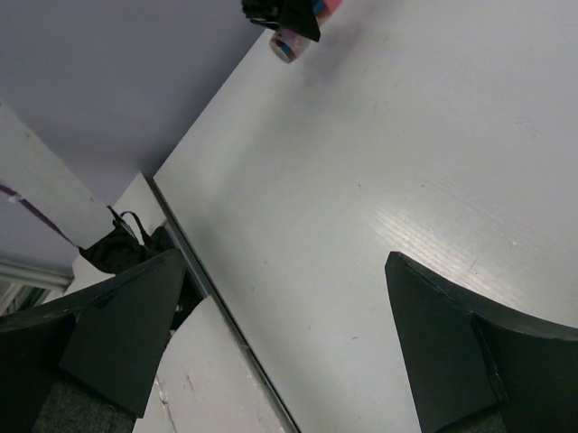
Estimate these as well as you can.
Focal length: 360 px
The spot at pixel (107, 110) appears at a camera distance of 675 mm.
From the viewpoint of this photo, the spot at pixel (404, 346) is 126 mm away.
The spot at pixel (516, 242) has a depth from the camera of 317 mm.
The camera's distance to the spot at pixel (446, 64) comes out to 430 mm.
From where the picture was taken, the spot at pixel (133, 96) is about 687 mm away.
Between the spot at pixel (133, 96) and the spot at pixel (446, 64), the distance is 566 mm.
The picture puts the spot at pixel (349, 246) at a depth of 414 mm.
